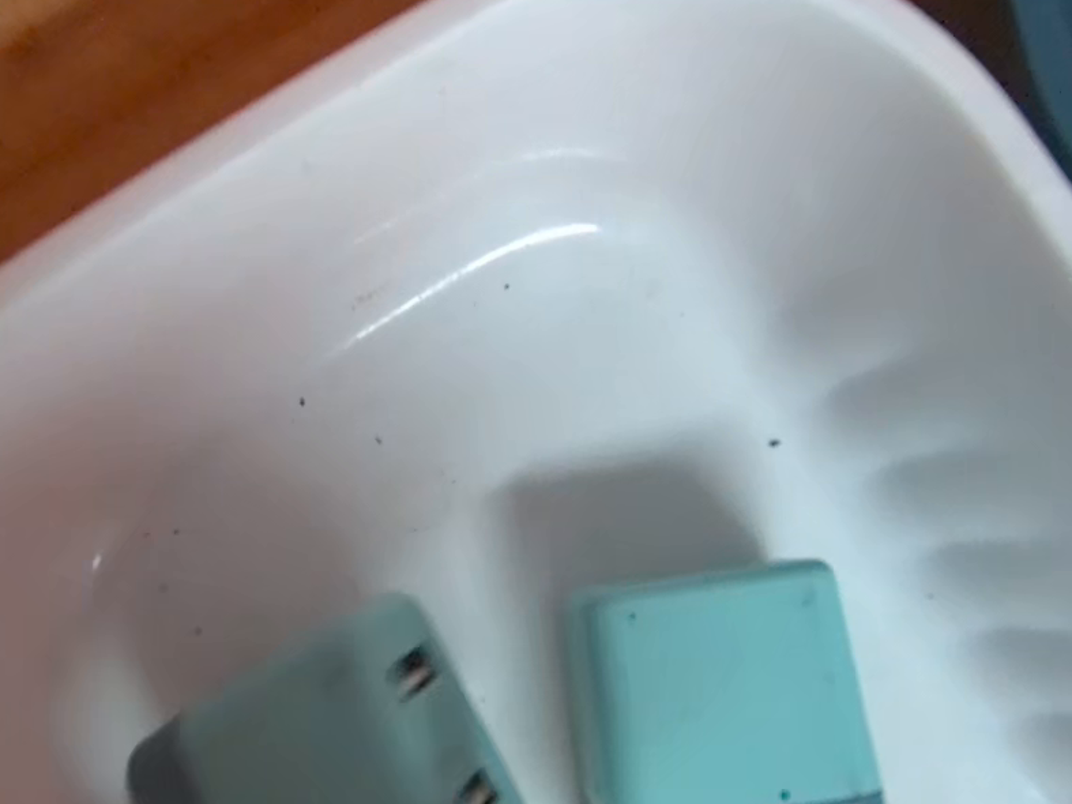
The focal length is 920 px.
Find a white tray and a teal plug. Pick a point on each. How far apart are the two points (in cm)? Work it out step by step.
White tray: at (638, 278), depth ≈ 16.6 cm
Teal plug: at (719, 732), depth ≈ 13.4 cm
Offset across the image ≈ 6.6 cm
Depth offset = 16.6 - 13.4 = 3.2 cm
Total distance = √(offset across the image² + depth offset²) = √(6.6² + 3.2²) = 7.3 cm
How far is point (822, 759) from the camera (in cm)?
13.4
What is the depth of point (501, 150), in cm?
13.8
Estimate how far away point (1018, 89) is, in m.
0.114
